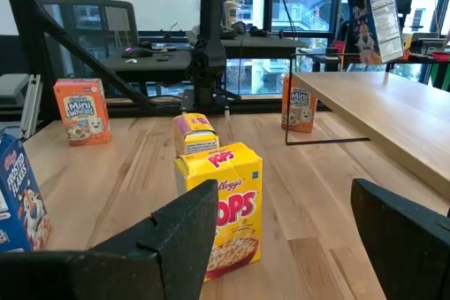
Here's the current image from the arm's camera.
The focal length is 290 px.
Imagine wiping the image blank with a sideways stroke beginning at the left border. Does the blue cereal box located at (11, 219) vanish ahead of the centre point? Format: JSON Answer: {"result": "yes"}
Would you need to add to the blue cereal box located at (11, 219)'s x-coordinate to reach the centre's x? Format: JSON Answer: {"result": "yes"}
